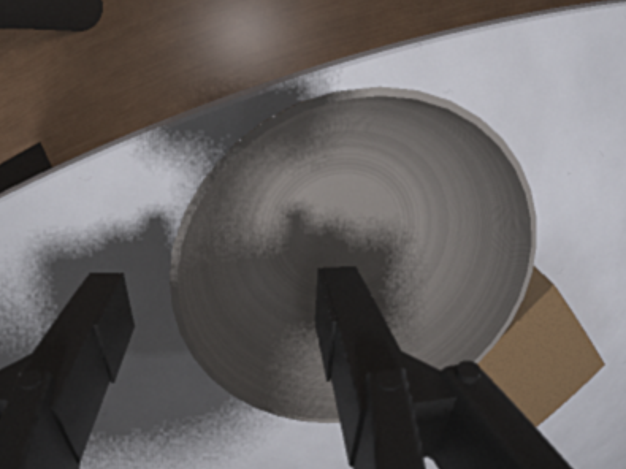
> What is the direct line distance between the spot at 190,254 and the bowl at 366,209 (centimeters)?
9.2 centimetres
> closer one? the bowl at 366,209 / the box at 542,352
the bowl
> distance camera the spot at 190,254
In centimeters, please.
16.4 centimetres
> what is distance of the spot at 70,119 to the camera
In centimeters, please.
72.2 centimetres
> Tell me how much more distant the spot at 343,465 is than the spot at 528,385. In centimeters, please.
4.7 centimetres
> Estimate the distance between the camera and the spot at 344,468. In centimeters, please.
31.3 centimetres
